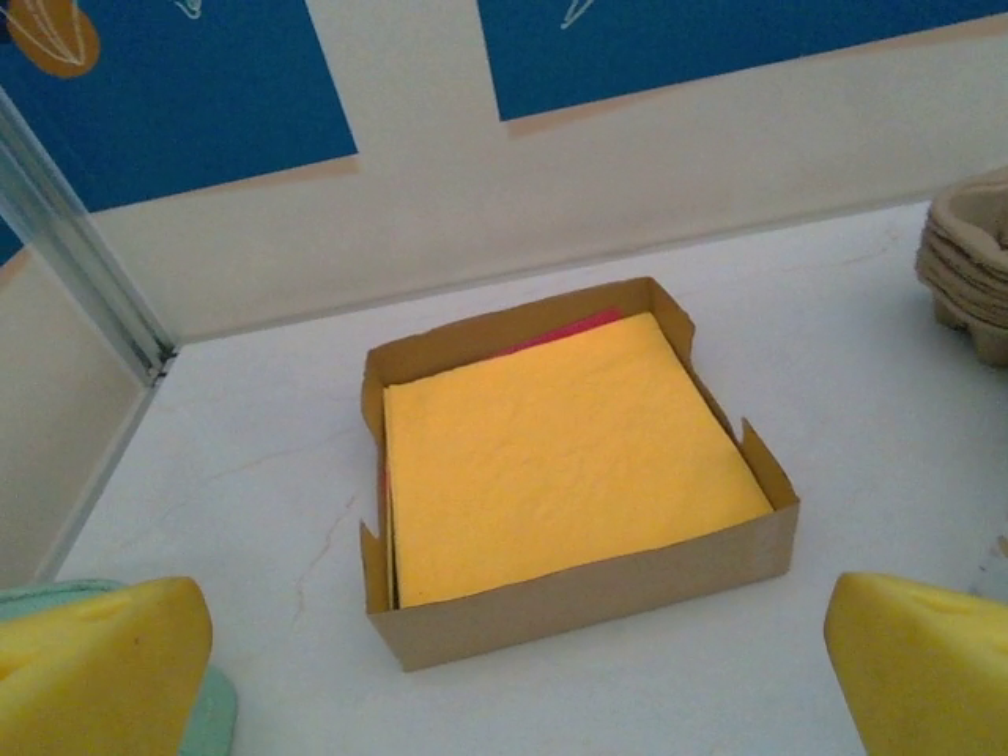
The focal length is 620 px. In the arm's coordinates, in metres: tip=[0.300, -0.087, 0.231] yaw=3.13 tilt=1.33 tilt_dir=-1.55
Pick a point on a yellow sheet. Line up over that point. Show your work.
Yellow sheet: pixel (575, 449)
Spot straight below the gripper: below the picture
Error right in the picture ≈ 0.008 m
Error up in the picture ≈ 0.212 m
Picture right, in the arm's axes = (cos(yaw), sin(yaw)) = (cos(3.13), sin(3.13)) = (-1.000, 0.012)
Picture up, in the arm's axes = (-sin(yaw), cos(yaw)) = (-0.012, -1.000)
Move = error right × picture right + error up × picture up = 0.008 × (-1.000, 0.012) + 0.212 × (-0.012, -1.000) = (-0.011, -0.212) m
Goal = tip + move = (0.300, -0.087) + (-0.011, -0.212) = (0.289, -0.299) m
Length of the move = √((-0.011)² + (-0.212)²) = 0.212 m
Lined up already (within 0.02 m)? 0.212 ≥ 0.02, so no
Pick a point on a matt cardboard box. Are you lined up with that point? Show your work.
Matt cardboard box: pixel (446, 630)
Spot straight below the gripper: below the picture
Error right in the picture ≈ -0.062 m
Error up in the picture ≈ 0.098 m
Picture right, in the arm's axes = (cos(yaw), sin(yaw)) = (cos(3.13), sin(3.13)) = (-1.000, 0.012)
Picture up, in the arm's axes = (-sin(yaw), cos(yaw)) = (-0.012, -1.000)
Move = error right × picture right + error up × picture up = -0.062 × (-1.000, 0.012) + 0.098 × (-0.012, -1.000) = (0.061, -0.099) m
Goal = tip + move = (0.300, -0.087) + (0.061, -0.099) = (0.361, -0.186) m
Length of the move = √(0.061² + (-0.099)²) = 0.116 m
Lined up (within 0.02 m)? 0.116 ≥ 0.02, so no
